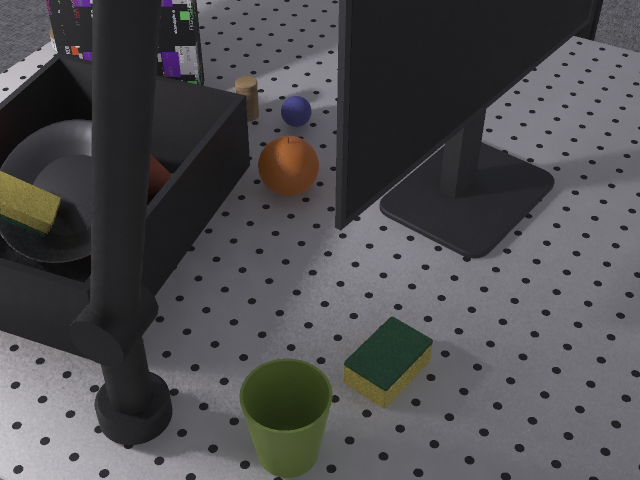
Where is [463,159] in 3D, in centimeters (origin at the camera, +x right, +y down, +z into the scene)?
(19.2, -10.7, 119.8)

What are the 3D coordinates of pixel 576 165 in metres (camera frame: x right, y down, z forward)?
(0.373, -0.108, 1.304)

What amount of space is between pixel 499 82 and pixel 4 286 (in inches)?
25.76

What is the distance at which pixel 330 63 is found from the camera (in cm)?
150.9

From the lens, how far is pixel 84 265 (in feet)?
3.75

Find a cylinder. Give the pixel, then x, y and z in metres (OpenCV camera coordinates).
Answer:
[251, 93], at (-0.103, -0.221, 1.350)

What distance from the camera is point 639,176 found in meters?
1.28

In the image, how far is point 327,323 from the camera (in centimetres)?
107.6

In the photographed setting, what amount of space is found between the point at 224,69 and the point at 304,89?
0.482ft

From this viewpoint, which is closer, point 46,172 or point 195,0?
point 46,172

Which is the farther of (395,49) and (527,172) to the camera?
(527,172)

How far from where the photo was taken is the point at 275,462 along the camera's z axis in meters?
0.90

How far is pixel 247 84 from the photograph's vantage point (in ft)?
4.42

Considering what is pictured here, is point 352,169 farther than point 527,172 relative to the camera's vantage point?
No

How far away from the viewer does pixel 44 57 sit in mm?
1521

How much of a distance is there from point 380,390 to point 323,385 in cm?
9.4

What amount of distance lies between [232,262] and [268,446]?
33.5 cm

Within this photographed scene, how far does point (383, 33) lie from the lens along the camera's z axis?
0.87 meters

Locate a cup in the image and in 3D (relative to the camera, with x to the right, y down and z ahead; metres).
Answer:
(286,408), at (-0.035, 0.178, 0.946)
